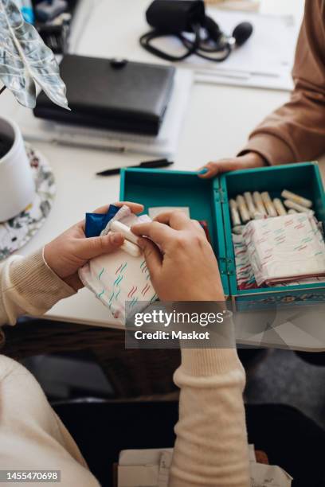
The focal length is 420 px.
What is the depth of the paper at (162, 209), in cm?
70.0
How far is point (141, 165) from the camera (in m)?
0.785
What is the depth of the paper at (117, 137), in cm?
81.9
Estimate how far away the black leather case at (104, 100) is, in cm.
79.9
